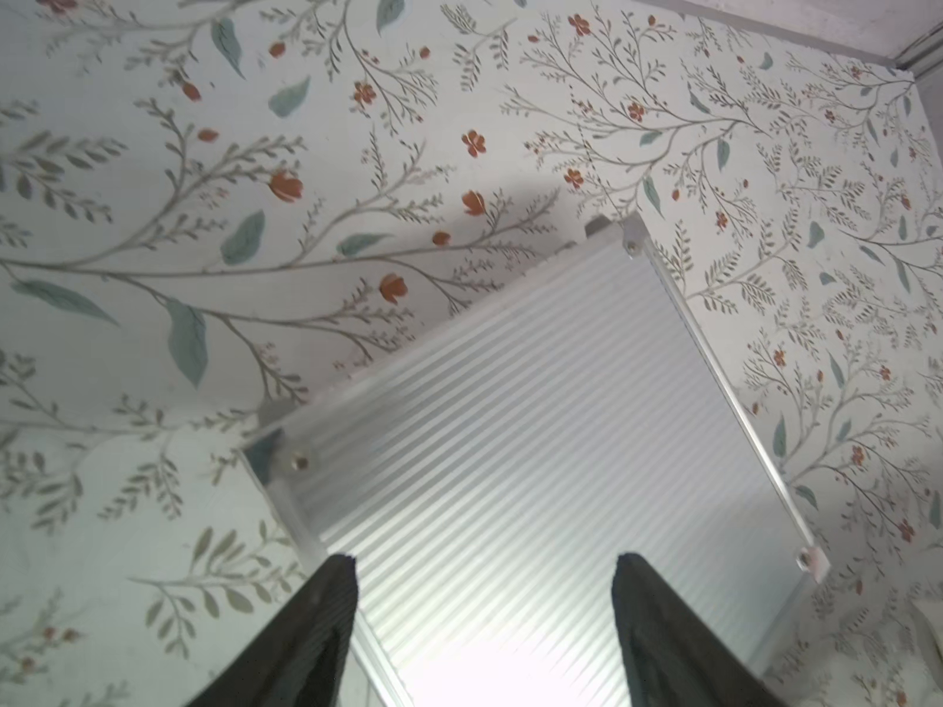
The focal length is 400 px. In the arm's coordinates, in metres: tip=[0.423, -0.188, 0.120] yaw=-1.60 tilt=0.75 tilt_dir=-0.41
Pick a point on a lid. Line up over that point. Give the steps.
Lid: at (533, 428)
Where the gripper would land: (447, 527)
Offset right in the picture ≈ 0.035 m
Offset up in the picture ≈ 0.034 m
Picture right, in the arm's axes = (cos(yaw), sin(yaw)) = (cos(-1.60), sin(-1.60)) = (-0.029, -1.000)
Picture up, in the arm's axes = (-sin(yaw), cos(yaw)) = (1.000, -0.029)
Move = offset right * picture right + offset up * picture up = 0.035 * (-0.029, -1.000) + 0.034 * (1.000, -0.029) = (0.033, -0.036) m
New position = tip + move = (0.423, -0.188) + (0.033, -0.036) = (0.456, -0.224) m
Length of the move = sqrt(0.033^2 + (-0.036)^2) = 0.049 m
Lined up before the move (within 0.02 m)? 0.049 >= 0.02, so no
